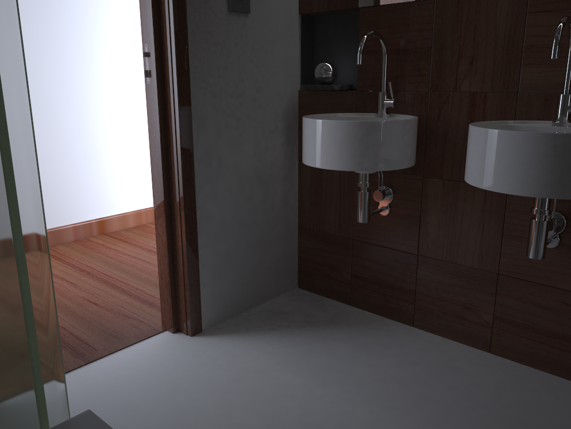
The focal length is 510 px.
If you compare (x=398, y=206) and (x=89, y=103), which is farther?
(x=89, y=103)

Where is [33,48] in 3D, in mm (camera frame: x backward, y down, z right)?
(-2904, -952, -1442)

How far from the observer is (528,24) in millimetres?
1617

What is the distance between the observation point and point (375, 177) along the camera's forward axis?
2101mm

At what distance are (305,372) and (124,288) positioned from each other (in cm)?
114

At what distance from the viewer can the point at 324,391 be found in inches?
66.4

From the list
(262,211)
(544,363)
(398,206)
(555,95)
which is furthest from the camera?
(262,211)

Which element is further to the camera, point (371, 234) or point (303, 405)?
point (371, 234)

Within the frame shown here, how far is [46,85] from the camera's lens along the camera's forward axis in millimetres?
2994

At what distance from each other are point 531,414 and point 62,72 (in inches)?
116

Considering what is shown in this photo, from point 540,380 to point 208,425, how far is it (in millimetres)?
1124

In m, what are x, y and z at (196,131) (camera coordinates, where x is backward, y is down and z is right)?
(-1.90, -0.31, -0.33)

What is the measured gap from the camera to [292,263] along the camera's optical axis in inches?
97.1

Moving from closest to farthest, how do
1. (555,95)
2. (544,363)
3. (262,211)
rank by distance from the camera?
(555,95) → (544,363) → (262,211)

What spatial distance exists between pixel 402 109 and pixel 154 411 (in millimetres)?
1385

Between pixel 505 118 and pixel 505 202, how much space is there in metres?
0.29

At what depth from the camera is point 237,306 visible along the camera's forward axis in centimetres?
222

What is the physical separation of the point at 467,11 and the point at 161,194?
127 centimetres

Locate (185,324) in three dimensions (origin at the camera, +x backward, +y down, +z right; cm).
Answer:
(-205, 44, -40)

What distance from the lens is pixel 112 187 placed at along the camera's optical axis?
3423 millimetres

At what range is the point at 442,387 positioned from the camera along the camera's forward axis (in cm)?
171

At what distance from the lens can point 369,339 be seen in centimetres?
202

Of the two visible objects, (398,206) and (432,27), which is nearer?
(432,27)
